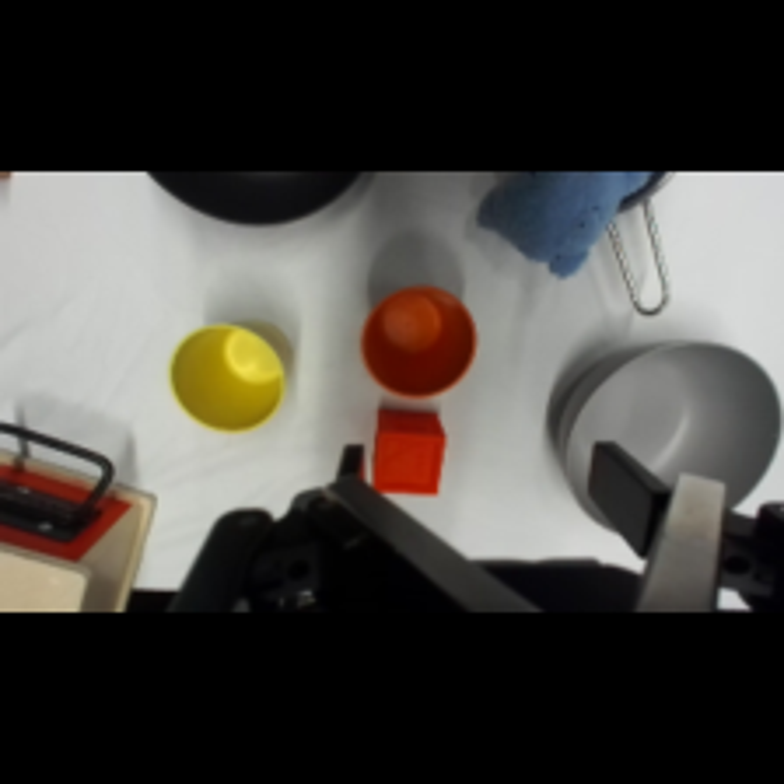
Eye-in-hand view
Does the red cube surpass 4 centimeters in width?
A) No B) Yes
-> B
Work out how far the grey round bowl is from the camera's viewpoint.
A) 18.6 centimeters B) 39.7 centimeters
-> B
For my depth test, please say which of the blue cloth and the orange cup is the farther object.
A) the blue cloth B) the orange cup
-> B
